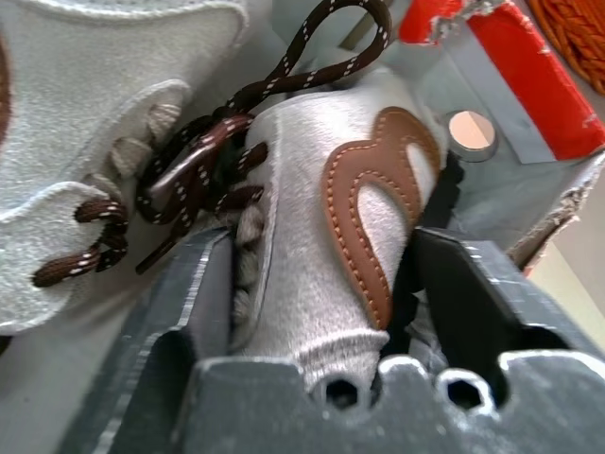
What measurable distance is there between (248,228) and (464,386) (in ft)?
0.18

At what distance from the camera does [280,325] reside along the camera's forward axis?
7.9 centimetres

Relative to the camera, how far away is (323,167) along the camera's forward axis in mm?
86

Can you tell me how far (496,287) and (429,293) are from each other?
0.93 inches

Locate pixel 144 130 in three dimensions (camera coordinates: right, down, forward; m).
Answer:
(-0.037, -0.023, 0.090)

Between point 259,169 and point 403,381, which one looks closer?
point 403,381

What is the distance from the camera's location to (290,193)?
0.285 ft

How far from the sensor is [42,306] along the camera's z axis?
0.242ft

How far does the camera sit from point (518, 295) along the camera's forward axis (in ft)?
0.21

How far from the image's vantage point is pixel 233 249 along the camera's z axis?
0.10 m

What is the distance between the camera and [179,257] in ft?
0.27

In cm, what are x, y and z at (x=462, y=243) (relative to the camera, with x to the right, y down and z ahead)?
(3.6, 0.4, 8.2)

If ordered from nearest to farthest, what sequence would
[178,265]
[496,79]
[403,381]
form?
[403,381] < [178,265] < [496,79]

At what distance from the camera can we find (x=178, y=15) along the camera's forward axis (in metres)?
0.08

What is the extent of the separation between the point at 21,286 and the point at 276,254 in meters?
0.05

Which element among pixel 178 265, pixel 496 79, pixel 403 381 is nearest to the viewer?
pixel 403 381

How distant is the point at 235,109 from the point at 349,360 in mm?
73

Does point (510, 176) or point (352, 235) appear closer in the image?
point (352, 235)

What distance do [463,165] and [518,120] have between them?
0.80 inches

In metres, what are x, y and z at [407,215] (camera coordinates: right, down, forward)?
(0.029, -0.003, 0.097)

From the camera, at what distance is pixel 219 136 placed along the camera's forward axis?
3.82 inches

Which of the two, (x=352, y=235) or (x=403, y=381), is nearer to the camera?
(x=403, y=381)
